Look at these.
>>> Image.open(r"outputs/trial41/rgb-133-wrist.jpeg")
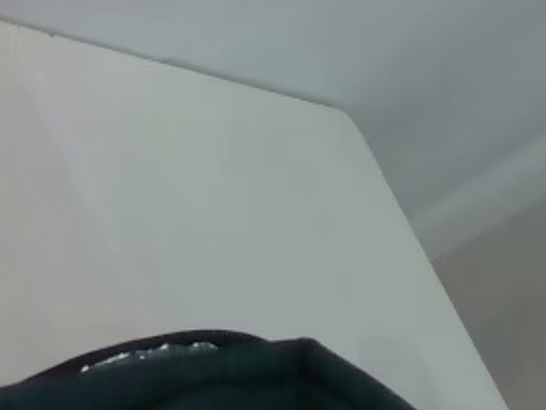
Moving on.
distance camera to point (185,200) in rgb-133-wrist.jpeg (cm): 61.7
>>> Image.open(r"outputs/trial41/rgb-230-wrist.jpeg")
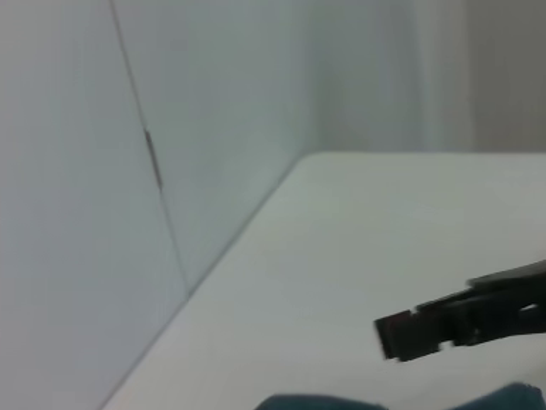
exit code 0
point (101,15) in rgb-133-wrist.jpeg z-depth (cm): 60.0
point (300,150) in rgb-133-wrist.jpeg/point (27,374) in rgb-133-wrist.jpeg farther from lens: point (300,150) in rgb-133-wrist.jpeg
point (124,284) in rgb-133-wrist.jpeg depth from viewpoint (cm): 52.7
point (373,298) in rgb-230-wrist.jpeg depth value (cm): 61.8
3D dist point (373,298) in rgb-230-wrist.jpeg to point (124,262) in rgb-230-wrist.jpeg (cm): 17.8
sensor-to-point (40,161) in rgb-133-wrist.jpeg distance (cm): 52.7
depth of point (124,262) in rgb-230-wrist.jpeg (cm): 57.2
